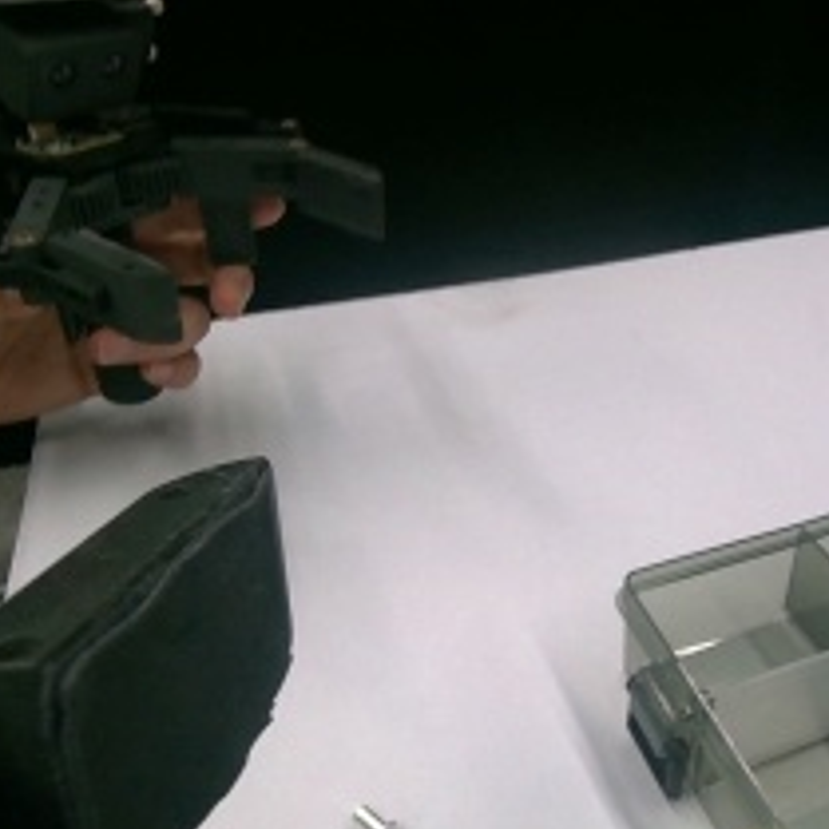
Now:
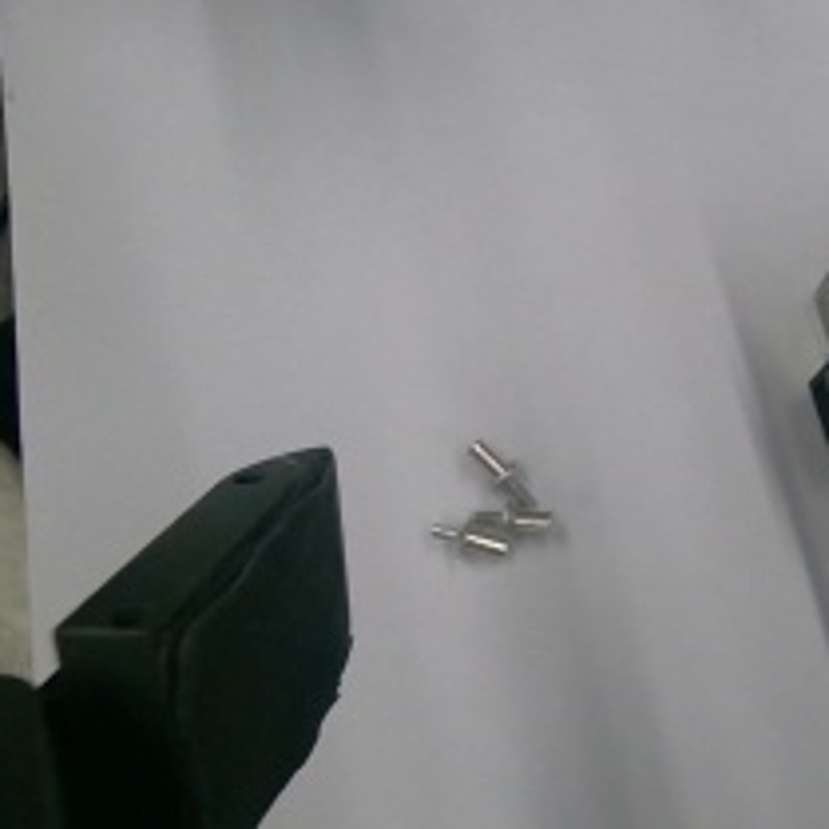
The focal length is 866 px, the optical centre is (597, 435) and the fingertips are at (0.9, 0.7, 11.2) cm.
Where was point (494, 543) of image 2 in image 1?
out of view
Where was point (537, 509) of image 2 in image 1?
out of view
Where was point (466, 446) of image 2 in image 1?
[351, 814]
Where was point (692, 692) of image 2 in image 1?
out of view
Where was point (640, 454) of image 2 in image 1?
[500, 801]
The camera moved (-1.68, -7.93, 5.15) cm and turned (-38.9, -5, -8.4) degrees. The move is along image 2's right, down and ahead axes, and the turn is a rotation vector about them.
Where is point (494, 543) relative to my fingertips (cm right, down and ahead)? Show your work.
In image 1: out of view, so can't triangulate
Depth by eye ≈ 19.4 cm
Right of the camera = (x − centre x) × depth / focal length = (494 − 597) × 19.4 / 866 = -2.3 cm
Down from the camera = (y − centre y) × depth / focal length = (543 − 435) × 19.4 / 866 = 2.4 cm
Offset = (right, down, depth) − fingertips = (-2.3, 2.4, 19.4) − (0.9, 0.7, 11.2) = (-3.2, 1.7, 8.2) cm
Is that point where the fingertips would close? no
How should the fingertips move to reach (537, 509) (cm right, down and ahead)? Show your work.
In image 1: out of view, so can't triangulate
Depth by eye ≈ 19.6 cm
Right of the camera = (x − centre x) × depth / focal length = (537 − 597) × 19.6 / 866 = -1.4 cm
Down from the camera = (y − centre y) × depth / focal length = (509 − 435) × 19.6 / 866 = 1.7 cm
Offset = (right, down, depth) − fingertips = (-1.4, 1.7, 19.6) − (0.9, 0.7, 11.2) = (-2.3, 1.0, 8.4) cm
Is that point where the fingertips would close? no
